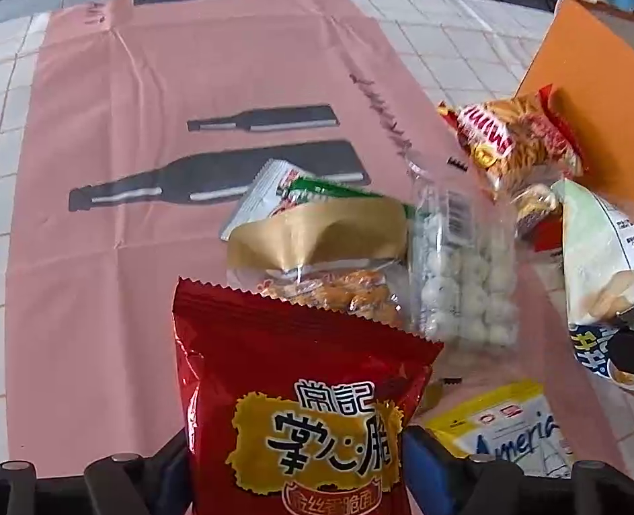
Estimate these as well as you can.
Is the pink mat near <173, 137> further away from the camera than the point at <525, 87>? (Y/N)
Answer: N
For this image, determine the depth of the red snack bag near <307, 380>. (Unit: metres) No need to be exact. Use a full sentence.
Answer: The red snack bag near <307, 380> is at a depth of 0.12m.
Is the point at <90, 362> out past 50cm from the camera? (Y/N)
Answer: N
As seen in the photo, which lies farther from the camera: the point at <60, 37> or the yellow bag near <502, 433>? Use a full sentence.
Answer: From the camera's viewpoint, the farther of the point at <60, 37> and the yellow bag near <502, 433> is the point at <60, 37>.
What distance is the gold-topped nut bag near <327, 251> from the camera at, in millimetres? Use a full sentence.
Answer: The gold-topped nut bag near <327, 251> appears at a camera distance of 229mm.
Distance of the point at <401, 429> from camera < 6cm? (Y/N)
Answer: N
